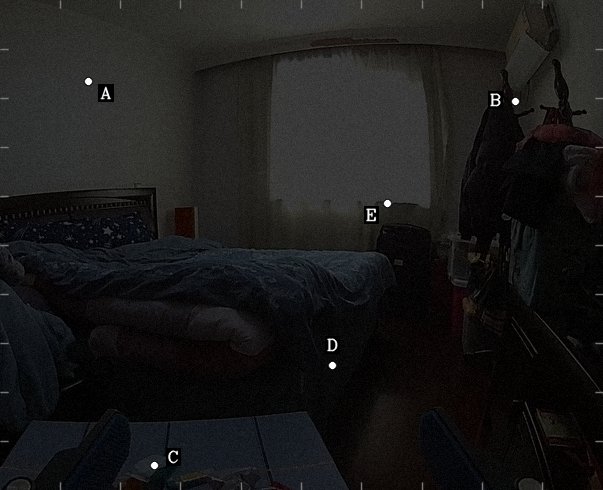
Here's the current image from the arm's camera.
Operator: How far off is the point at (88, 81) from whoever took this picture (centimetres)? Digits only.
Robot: 225
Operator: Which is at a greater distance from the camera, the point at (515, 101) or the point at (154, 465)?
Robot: point at (515, 101)
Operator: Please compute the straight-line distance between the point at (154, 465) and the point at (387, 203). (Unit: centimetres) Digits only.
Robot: 295
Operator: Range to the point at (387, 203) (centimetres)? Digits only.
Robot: 309
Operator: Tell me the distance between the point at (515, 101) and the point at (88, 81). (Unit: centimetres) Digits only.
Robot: 354
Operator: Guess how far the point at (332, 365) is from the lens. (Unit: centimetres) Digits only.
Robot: 114
